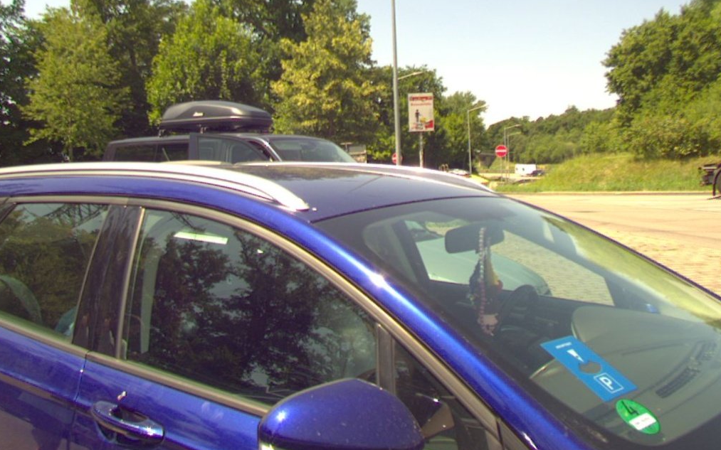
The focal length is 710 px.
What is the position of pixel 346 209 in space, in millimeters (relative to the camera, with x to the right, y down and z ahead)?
(-52, -55, 2527)

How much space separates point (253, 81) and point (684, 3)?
32887 millimetres

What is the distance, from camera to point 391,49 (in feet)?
87.5

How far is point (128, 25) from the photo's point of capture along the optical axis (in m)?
45.2

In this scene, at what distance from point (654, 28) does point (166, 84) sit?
33246 millimetres

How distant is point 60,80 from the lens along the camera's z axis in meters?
31.3

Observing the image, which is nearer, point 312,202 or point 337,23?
point 312,202

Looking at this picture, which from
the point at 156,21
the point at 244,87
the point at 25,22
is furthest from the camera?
the point at 156,21

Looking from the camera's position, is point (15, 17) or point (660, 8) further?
point (660, 8)

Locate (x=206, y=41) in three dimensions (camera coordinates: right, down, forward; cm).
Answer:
(-764, -878, 3379)

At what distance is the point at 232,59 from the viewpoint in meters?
34.7

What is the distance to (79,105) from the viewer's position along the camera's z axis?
31.0m

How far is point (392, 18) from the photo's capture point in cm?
2689

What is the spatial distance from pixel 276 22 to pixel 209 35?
113ft

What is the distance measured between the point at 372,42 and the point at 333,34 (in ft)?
4.93

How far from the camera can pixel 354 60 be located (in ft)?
79.0

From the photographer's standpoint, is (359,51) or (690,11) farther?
(690,11)

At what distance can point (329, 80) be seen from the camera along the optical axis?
24.0 m

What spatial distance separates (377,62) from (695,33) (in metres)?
32.5

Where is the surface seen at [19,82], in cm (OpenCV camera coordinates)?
(-1837, -744, 3616)

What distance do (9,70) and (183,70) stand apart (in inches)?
459

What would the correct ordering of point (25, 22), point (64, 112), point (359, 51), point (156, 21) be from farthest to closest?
point (156, 21) > point (25, 22) > point (64, 112) > point (359, 51)

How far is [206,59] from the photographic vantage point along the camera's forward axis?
3400 cm
